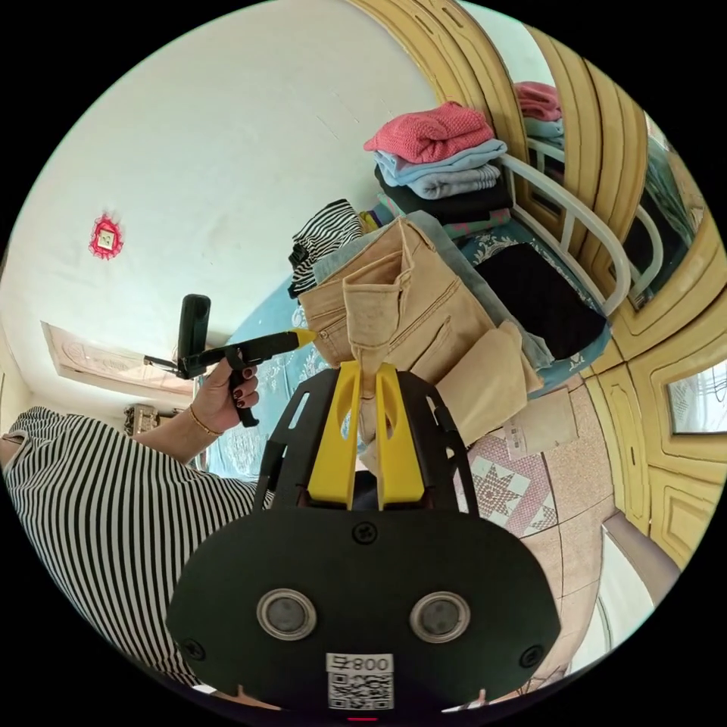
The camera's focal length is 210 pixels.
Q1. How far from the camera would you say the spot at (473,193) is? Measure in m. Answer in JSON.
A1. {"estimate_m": 0.297}

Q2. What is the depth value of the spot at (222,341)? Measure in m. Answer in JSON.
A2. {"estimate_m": 1.007}

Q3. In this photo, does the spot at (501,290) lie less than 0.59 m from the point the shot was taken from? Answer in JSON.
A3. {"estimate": true}

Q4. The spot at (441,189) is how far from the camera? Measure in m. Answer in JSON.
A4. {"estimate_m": 0.289}

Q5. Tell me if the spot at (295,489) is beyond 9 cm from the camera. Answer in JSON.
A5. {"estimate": false}

